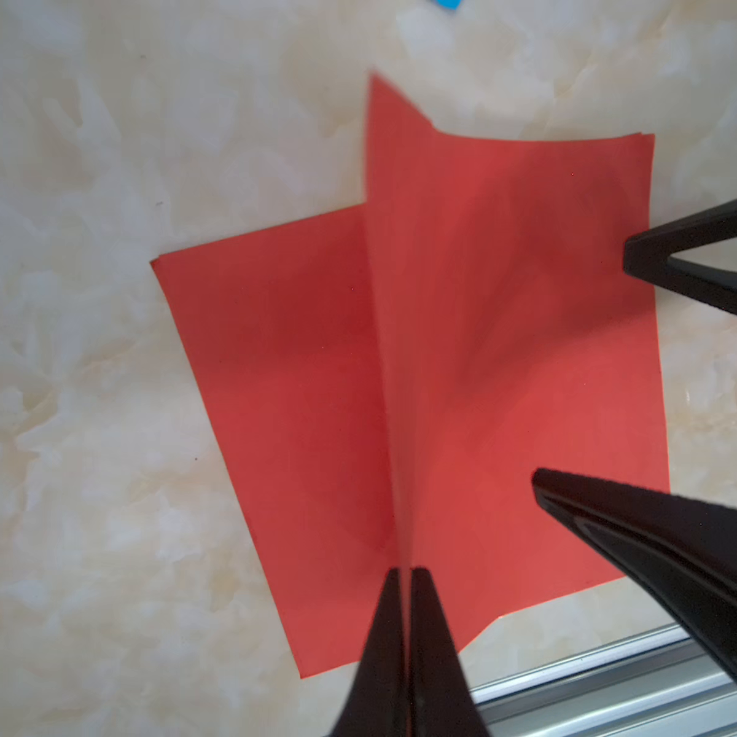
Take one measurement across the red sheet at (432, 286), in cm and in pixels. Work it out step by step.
Real size ≈ 22.2 cm
Edges: (369, 108), (545, 600)
Size in pixels = √((545 - 369)² + (600 - 108)²) = 523 px
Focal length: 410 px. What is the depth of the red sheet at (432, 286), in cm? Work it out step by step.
Distance from the camera = focal length · real size / size in pixels = 410 · 22.2 / 523 = 17.4 cm
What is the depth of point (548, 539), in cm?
19.8
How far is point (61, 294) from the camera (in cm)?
15.5
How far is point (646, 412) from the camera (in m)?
0.19
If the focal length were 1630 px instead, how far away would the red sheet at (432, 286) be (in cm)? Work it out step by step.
Distance from the camera = focal length · real size / size in pixels = 1630 · 22.2 / 523 = 69.2 cm
